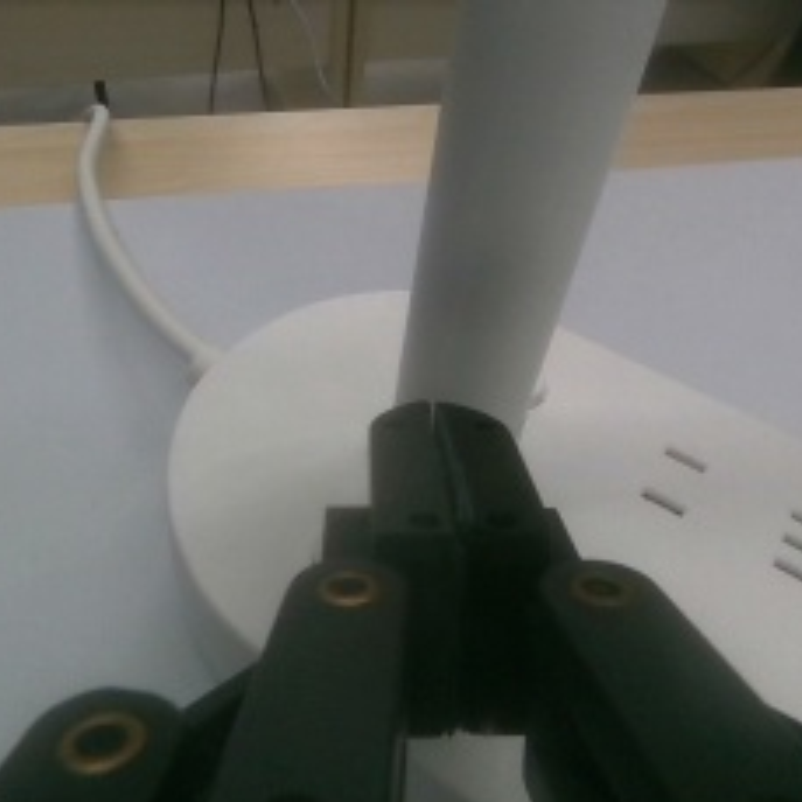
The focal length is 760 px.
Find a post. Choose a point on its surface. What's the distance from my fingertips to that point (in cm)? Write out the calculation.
Where the fingertips would meet: pixel (422, 471), depth ≈ 11.4 cm
Post: pixel (516, 194), depth ≈ 9.1 cm
Forward = object depth - fingertip depth = 9.1 - 11.4 = -2.3 cm
Right of the fingertips ≈ 1.0 cm
Down from the fingertips ≈ -3.5 cm
Total distance = sqrt(forward^2 + right^2 + down^2) = sqrt((-2.3)^2 + 1.0^2 + (-3.5)^2) = 4.3 cm
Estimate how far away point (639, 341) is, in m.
0.217
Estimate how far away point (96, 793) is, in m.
0.052
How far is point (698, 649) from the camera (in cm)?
6.3
